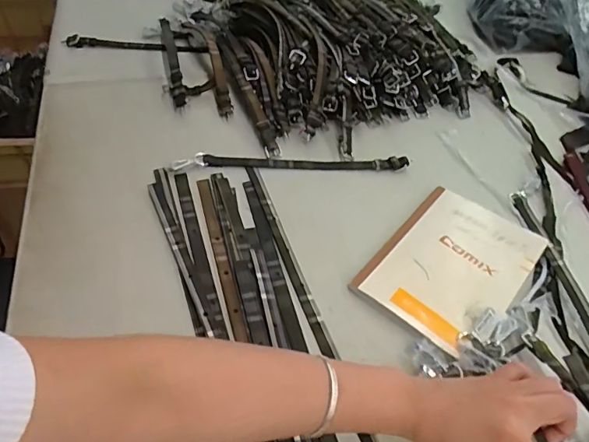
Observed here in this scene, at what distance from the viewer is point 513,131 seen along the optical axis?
2.333 ft

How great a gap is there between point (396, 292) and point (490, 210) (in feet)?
0.62

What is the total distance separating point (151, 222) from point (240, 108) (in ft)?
0.70

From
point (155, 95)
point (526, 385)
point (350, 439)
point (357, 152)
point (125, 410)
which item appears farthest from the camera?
point (155, 95)

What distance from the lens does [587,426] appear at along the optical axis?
0.43m

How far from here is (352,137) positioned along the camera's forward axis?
0.67m

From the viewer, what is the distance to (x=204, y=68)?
727 mm

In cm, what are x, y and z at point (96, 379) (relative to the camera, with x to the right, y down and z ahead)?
(-11.0, 8.8, 26.0)

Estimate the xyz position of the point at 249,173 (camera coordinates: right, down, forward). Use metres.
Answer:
(-0.060, -0.064, 0.620)

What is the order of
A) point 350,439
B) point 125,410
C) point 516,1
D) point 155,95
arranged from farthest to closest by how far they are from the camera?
point 516,1 > point 155,95 > point 350,439 > point 125,410

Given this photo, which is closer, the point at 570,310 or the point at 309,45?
the point at 570,310

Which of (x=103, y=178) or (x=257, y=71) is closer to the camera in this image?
(x=103, y=178)

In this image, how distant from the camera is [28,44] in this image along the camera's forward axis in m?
1.45

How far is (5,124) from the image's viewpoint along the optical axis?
118.9cm

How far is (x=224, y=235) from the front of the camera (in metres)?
0.55

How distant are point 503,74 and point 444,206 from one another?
0.35 m

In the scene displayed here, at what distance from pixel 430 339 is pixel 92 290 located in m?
0.39

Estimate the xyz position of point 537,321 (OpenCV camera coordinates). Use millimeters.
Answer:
(268, 111, 514)

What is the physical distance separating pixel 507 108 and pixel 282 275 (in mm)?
479

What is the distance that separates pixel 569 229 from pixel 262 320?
41.4cm

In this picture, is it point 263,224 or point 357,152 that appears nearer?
point 263,224

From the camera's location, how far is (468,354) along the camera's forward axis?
452 mm

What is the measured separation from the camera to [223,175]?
60.4cm
